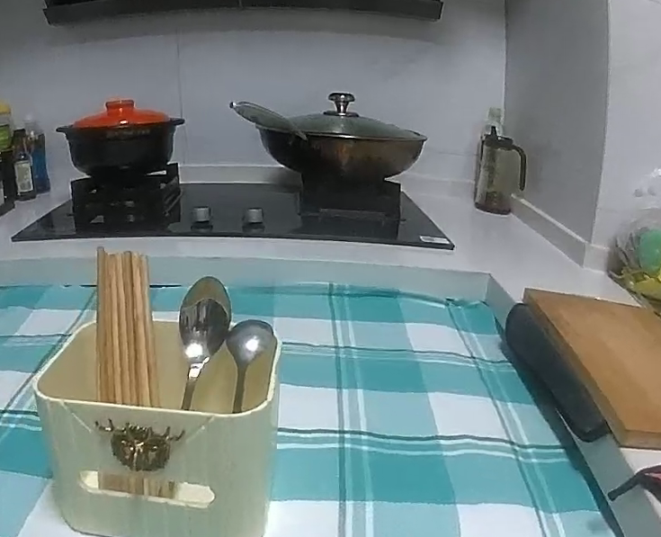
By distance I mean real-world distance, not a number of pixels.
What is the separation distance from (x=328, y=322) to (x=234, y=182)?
0.672 meters

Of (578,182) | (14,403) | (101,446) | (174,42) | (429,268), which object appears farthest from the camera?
(174,42)

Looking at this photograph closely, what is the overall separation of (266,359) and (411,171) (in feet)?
3.392

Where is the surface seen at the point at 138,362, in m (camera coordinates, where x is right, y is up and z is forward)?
(-0.147, -0.071, 0.403)

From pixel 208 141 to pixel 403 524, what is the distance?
1.086 m

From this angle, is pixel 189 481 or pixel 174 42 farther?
pixel 174 42

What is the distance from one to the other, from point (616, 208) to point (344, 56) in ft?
2.264

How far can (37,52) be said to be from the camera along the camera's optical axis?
3.831ft

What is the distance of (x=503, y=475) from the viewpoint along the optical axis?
1.518 ft

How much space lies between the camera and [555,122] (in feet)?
3.382

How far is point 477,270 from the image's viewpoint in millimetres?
816

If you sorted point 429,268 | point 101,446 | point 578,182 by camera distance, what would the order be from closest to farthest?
point 101,446 < point 429,268 < point 578,182

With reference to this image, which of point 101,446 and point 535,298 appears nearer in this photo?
point 101,446

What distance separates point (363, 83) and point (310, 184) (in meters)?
0.404

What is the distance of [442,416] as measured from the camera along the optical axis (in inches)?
21.33

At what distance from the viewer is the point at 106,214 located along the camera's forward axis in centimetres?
95.5

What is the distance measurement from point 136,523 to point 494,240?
826 millimetres

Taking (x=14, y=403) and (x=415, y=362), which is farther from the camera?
(x=415, y=362)

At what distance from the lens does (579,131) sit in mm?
933

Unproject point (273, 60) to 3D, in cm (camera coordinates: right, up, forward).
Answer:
(-10.5, 49.2, 124.0)

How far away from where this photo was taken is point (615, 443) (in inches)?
16.83

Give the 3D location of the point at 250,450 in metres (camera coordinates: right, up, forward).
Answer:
(-0.048, -0.111, 0.324)

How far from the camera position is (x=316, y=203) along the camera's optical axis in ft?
3.358
